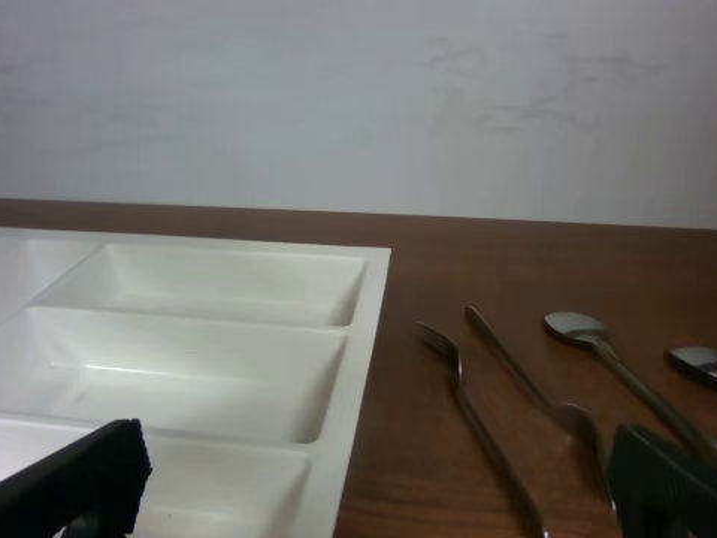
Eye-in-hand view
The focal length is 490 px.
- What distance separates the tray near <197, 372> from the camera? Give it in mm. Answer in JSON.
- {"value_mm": 362}
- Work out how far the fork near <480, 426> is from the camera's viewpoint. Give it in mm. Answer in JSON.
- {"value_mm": 315}
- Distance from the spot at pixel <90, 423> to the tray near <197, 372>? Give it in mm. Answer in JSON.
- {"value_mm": 106}
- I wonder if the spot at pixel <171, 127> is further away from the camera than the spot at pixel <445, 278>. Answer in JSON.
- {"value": true}
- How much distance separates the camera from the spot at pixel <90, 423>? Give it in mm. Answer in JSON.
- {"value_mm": 259}
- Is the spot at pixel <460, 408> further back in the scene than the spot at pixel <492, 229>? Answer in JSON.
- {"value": false}
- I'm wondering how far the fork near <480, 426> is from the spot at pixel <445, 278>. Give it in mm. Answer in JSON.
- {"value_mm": 192}
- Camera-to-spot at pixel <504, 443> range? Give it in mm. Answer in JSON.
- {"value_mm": 305}
